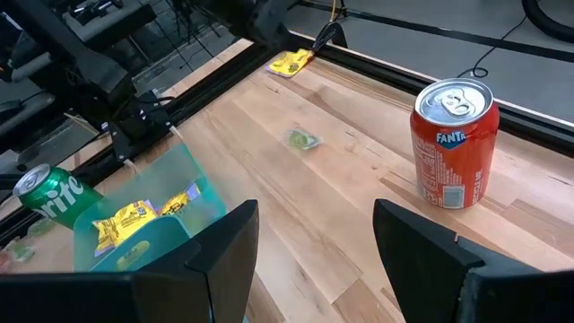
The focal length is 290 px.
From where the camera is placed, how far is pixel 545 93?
1.366 meters

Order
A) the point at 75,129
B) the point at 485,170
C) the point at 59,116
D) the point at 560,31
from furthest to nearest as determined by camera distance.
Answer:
the point at 75,129, the point at 560,31, the point at 59,116, the point at 485,170

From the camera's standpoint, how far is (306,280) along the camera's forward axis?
30.7 cm

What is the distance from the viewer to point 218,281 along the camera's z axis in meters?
0.064

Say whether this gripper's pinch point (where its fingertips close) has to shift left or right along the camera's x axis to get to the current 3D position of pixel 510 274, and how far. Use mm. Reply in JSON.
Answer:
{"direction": "right", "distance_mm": 31}

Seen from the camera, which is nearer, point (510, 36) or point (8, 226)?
point (8, 226)

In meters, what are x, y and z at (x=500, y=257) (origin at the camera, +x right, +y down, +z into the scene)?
(0.046, 0.021, 0.063)

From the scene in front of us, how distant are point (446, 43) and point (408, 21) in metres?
0.444

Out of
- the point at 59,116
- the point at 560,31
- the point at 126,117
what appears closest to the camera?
the point at 126,117

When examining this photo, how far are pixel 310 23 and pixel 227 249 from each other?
2.955 metres

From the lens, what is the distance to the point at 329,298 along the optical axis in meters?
0.287

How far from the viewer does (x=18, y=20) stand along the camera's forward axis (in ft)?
1.323

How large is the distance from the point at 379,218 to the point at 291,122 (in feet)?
1.288

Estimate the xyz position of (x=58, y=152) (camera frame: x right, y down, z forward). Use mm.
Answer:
(-2213, -91, 2720)

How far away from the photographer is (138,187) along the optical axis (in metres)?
0.435

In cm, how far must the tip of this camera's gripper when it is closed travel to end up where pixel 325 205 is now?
25.3

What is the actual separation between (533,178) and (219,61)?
0.679 metres

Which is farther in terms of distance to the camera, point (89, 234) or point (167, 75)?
point (167, 75)

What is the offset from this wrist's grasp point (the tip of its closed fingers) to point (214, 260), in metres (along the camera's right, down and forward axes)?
(-0.027, 0.003, -0.047)

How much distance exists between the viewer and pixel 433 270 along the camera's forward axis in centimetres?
6.8

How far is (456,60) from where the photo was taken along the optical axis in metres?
1.727

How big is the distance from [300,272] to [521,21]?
2.202 meters

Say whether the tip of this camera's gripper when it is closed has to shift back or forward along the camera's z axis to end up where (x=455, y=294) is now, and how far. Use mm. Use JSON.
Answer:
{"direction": "back", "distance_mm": 48}

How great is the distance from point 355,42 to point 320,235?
7.249 feet

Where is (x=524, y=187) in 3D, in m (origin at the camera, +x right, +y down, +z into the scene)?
(0.232, 0.025, 0.289)

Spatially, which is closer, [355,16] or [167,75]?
[355,16]

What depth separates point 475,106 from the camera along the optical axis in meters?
0.220
